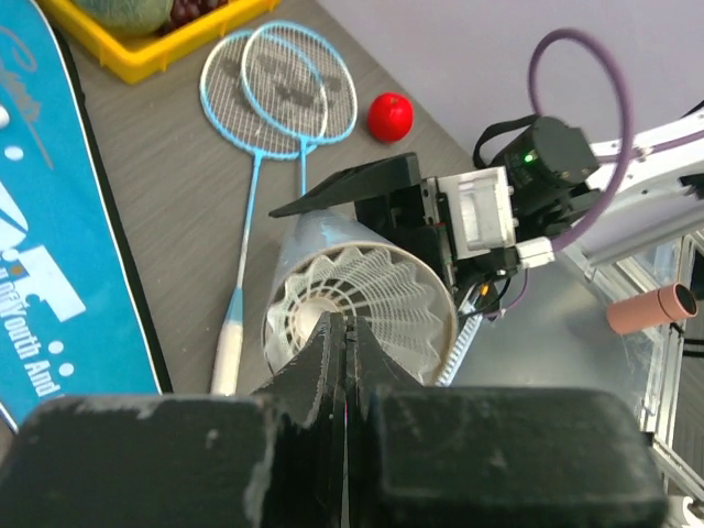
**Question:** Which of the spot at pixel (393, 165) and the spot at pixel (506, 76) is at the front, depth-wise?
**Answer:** The spot at pixel (393, 165).

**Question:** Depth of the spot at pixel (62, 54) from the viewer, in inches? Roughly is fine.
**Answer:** Approximately 20 in.

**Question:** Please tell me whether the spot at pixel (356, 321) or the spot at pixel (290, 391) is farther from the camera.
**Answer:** The spot at pixel (356, 321).

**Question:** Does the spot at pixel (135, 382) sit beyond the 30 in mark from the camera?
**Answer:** No.

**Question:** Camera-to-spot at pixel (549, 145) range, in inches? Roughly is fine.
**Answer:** Approximately 12 in.

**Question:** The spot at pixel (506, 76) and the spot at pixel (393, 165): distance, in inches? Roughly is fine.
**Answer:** Approximately 23 in.

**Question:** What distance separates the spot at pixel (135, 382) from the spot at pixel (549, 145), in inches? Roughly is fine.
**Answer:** Approximately 17 in.

